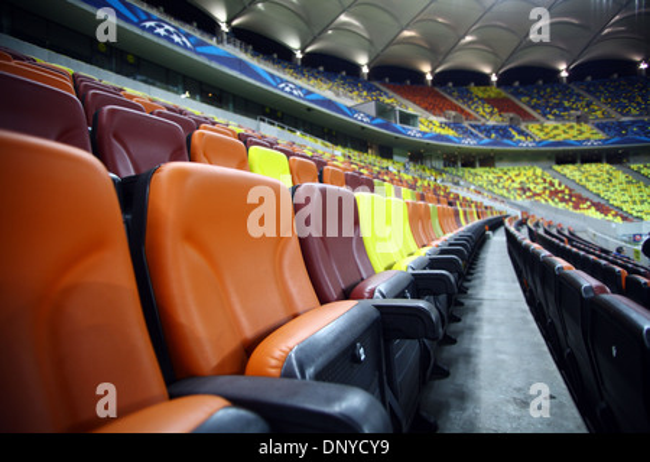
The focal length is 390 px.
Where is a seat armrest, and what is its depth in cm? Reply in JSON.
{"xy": [293, 402], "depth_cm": 56.0}
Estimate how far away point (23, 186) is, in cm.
56.9
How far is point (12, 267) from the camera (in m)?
0.55
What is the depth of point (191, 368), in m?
0.70
